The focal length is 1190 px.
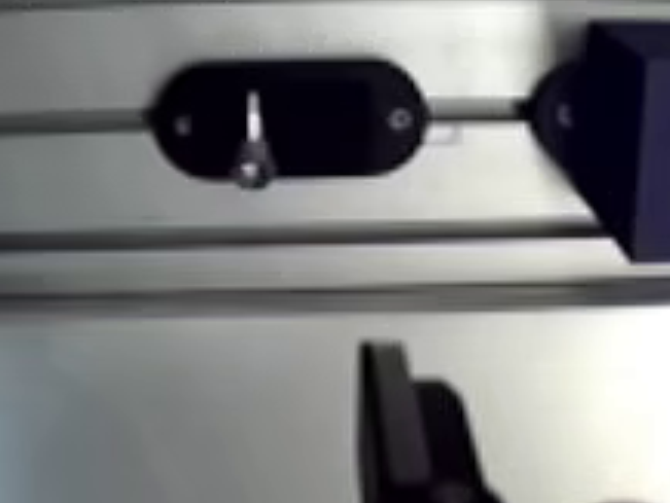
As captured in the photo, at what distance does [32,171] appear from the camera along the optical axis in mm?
460

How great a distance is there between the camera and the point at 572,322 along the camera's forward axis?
1.609ft

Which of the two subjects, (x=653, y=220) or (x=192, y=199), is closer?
(x=653, y=220)

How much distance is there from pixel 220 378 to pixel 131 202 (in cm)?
8.3

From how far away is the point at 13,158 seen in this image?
458mm

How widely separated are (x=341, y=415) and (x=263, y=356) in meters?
0.043

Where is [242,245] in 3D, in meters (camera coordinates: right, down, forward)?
(-0.037, -0.002, 0.480)

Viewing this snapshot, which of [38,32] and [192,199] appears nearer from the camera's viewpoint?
[38,32]

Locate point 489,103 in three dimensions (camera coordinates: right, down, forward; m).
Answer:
(0.062, -0.059, 0.468)

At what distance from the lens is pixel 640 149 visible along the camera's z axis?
40.0cm

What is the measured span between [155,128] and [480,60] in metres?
0.128

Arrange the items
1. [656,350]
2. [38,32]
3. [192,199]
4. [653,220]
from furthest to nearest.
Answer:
1. [656,350]
2. [192,199]
3. [38,32]
4. [653,220]

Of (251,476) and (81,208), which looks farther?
(251,476)

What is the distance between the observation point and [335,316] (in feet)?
1.573

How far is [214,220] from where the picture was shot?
1.549 feet

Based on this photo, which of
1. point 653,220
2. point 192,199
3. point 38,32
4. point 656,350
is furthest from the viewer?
point 656,350

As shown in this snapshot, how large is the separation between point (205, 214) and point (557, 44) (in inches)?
6.09

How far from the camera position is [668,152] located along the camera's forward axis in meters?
0.401

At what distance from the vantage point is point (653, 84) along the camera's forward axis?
0.391 metres

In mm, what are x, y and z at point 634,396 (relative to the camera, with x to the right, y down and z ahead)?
(132, 64, 507)

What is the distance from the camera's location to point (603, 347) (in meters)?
0.496

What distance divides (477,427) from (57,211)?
199 millimetres

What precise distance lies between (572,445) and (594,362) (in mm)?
41
